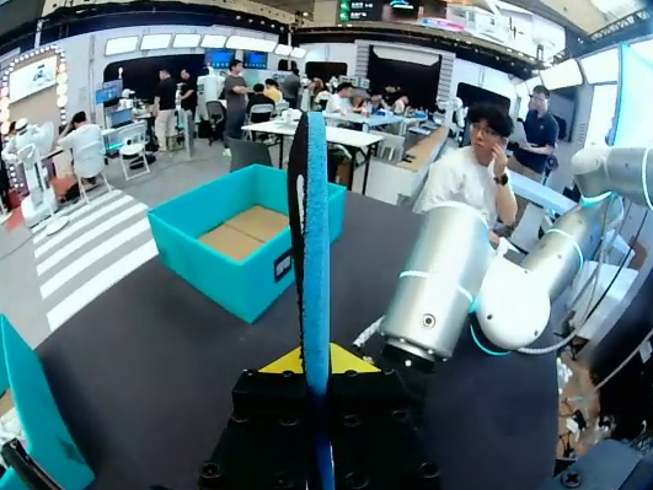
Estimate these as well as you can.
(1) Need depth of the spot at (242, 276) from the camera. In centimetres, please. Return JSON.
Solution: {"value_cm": 37.4}
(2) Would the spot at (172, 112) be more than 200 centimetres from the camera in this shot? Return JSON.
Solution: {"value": true}
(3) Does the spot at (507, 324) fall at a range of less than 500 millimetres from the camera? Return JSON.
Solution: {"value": true}
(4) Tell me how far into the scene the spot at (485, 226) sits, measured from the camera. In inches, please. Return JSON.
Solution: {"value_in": 11.2}
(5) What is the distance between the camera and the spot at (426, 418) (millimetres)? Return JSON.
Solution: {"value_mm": 314}
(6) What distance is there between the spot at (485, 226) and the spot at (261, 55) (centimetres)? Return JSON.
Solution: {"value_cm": 768.6}
